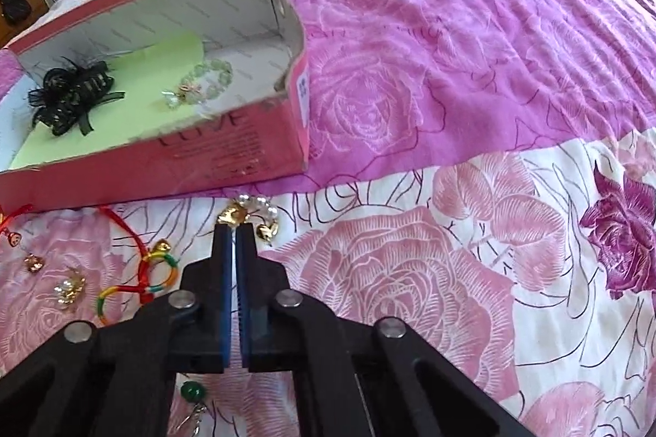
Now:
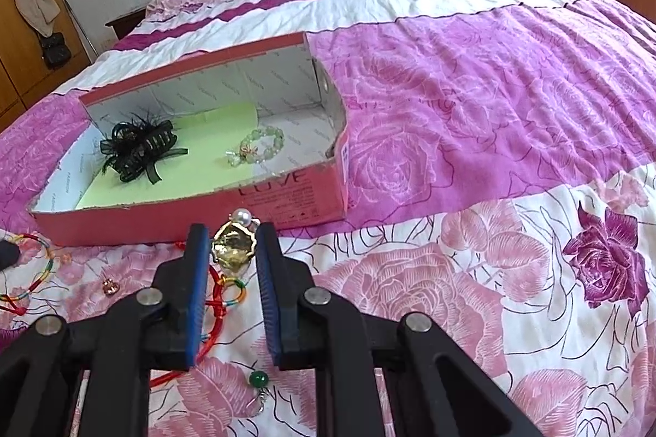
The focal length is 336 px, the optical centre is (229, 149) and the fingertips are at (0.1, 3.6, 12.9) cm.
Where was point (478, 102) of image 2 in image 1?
[470, 32]
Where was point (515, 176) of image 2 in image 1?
[522, 124]
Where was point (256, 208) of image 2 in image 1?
[188, 161]
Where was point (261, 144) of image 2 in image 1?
[206, 81]
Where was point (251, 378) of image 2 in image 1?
[183, 390]
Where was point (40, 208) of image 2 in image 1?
out of view
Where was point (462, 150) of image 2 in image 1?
[455, 87]
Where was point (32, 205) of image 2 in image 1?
out of view
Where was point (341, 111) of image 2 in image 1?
[298, 36]
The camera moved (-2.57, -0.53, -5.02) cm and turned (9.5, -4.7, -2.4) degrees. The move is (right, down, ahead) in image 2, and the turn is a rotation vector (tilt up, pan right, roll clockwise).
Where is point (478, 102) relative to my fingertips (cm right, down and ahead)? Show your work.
Match in image 1: (470, 32)
Lens distortion: too large to triangulate
Depth by eye ~ 23.7 cm
Right of the camera ~ 22.2 cm
Down from the camera ~ -4.2 cm
From the fingertips = (right, down, depth) - fingertips = (22.2, -4.2, 23.7) - (0.1, 3.6, 12.9) = (22.1, -7.8, 10.8) cm
If I closed now, would that point be between the fingertips? no
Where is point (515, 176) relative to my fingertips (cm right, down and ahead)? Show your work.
Match in image 1: (522, 124)
Lens distortion: too large to triangulate
Depth by eye ~ 17.0 cm
Right of the camera ~ 19.9 cm
Down from the camera ~ 1.9 cm
From the fingertips = (right, down, depth) - fingertips = (19.9, 1.9, 17.0) - (0.1, 3.6, 12.9) = (19.8, -1.7, 4.1) cm
If I closed now, would that point be between the fingertips? no
